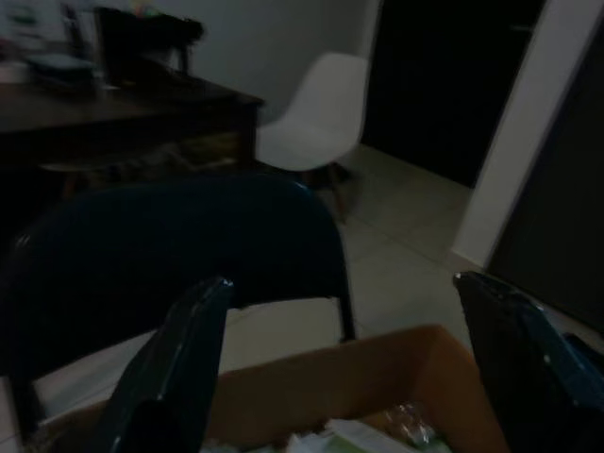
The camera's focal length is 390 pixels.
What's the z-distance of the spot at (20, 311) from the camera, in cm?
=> 38.4 centimetres.
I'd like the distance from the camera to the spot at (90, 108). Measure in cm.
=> 78.5 centimetres.
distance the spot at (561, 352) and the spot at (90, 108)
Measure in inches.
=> 35.6 inches.
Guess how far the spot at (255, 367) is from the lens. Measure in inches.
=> 16.9 inches.
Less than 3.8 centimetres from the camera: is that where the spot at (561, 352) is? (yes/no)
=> No.
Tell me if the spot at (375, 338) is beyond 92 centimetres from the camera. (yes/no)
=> No.
